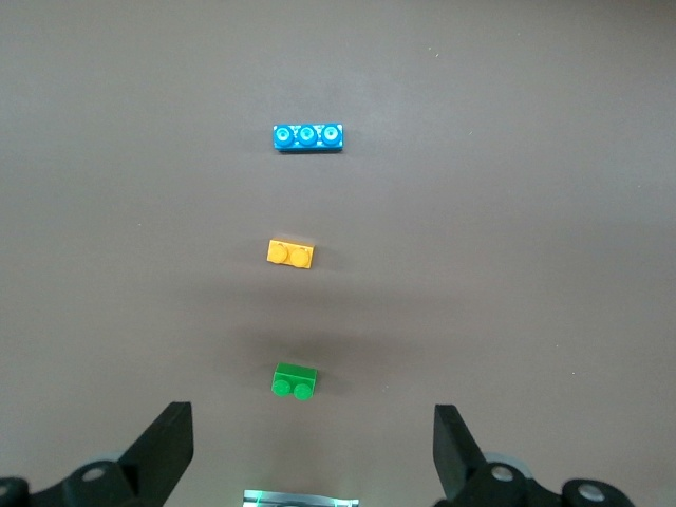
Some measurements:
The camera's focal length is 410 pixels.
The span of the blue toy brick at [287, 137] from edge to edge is 0.036 m.
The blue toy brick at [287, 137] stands 0.047 m high.
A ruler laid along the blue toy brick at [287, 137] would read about 0.093 m.
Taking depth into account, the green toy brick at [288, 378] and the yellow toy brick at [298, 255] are 0.190 m apart.
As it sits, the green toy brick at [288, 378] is 0.050 m tall.
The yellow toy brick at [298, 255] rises 0.047 m from the table.
